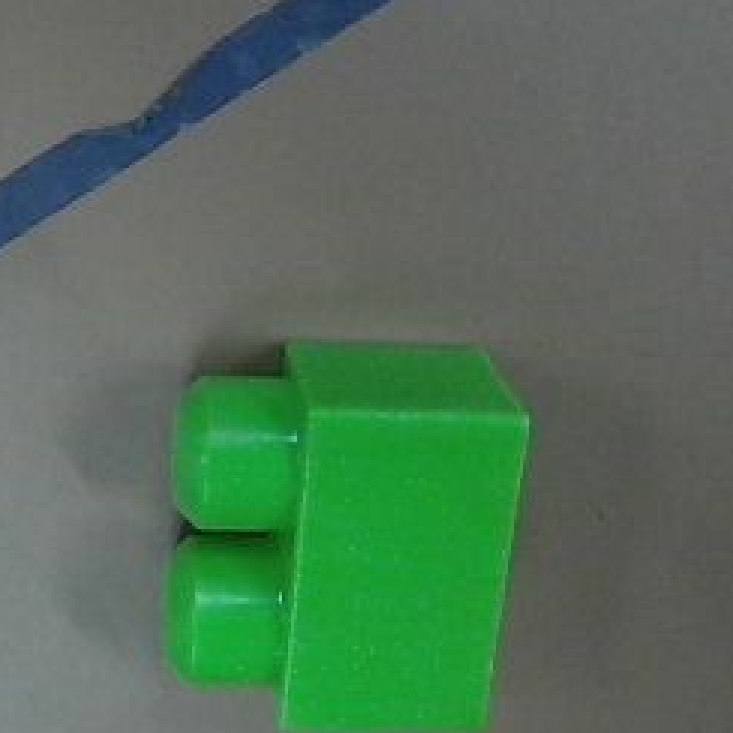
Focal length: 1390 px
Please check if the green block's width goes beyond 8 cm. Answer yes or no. no
